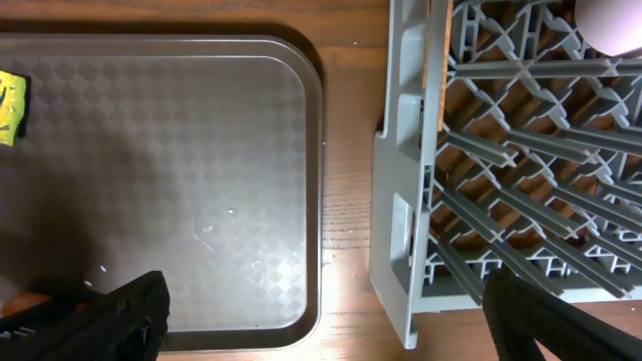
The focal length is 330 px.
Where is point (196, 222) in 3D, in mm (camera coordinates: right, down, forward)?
(-114, 40, 304)

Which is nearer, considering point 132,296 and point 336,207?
point 132,296

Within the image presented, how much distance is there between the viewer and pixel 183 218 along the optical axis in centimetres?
30.2

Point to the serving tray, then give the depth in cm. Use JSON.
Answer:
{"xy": [201, 150], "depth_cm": 28.4}

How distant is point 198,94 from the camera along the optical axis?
0.884 feet

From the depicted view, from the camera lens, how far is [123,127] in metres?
0.274

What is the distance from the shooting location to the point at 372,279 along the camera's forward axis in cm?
32.7

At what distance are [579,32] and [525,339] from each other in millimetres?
260

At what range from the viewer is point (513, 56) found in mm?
252

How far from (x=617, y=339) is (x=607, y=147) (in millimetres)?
250

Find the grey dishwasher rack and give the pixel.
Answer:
(401, 201)

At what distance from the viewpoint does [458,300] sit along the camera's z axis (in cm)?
30.7

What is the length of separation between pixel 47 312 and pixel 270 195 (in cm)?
22.9

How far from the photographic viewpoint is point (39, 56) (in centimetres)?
25.4

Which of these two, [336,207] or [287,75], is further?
[336,207]

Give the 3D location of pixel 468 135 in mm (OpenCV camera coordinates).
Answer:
(116, -33, 250)

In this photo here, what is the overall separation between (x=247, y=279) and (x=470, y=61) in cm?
28.1

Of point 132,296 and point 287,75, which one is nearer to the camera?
point 132,296

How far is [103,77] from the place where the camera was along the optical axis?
26.1cm
